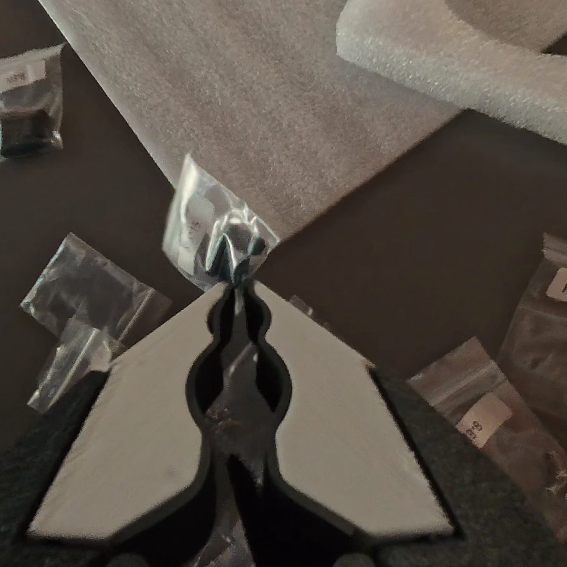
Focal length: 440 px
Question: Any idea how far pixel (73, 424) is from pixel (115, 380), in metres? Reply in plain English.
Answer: The distance of pixel (73, 424) from pixel (115, 380) is about 0.014 metres.

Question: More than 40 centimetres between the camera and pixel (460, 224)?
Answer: No

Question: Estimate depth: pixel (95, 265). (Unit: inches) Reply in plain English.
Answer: The z-distance from the camera to pixel (95, 265) is 7.3 inches.

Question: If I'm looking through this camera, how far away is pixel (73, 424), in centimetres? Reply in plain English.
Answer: Pixel (73, 424) sits 7.6 centimetres from the camera.

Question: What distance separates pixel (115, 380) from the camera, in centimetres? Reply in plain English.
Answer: The range from the camera to pixel (115, 380) is 8.8 centimetres.

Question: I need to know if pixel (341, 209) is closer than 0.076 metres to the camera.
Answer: No

